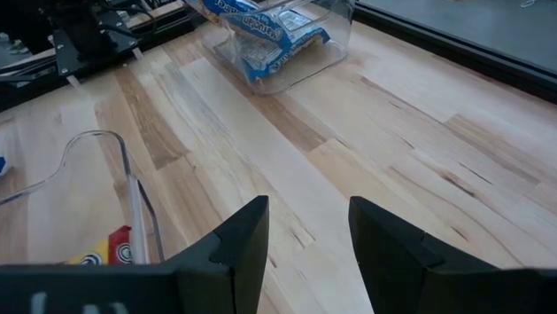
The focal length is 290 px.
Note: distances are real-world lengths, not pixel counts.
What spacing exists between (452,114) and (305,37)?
7.39 inches

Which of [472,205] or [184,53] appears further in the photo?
[184,53]

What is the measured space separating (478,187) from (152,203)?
0.282m

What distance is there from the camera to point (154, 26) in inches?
19.83

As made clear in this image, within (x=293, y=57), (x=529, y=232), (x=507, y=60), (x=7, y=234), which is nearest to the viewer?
(x=529, y=232)

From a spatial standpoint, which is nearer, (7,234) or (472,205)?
(472,205)

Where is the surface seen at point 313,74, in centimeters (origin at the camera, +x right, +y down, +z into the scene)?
(4.4, -10.5, 36.9)

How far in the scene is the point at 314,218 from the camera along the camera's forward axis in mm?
232

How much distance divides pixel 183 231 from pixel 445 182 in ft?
0.732

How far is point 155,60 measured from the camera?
0.459m

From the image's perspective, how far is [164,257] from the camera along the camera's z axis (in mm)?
231

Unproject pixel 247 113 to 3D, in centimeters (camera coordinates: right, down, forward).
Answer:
(-3.6, -4.9, 33.6)

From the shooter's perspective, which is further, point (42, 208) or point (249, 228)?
point (42, 208)

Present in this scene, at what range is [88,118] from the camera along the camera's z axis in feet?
1.250

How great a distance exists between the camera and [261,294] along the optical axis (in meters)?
0.199

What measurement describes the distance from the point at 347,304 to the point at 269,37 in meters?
0.278

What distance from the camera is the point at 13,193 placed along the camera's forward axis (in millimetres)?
307

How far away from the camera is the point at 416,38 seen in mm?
376

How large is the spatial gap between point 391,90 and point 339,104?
0.062m

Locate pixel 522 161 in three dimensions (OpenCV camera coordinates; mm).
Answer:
(204, 4, 236)

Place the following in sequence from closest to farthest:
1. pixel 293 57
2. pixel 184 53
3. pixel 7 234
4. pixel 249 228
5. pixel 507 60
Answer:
pixel 249 228 → pixel 7 234 → pixel 507 60 → pixel 293 57 → pixel 184 53

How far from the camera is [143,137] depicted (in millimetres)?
338

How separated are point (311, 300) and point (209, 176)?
14.8 centimetres
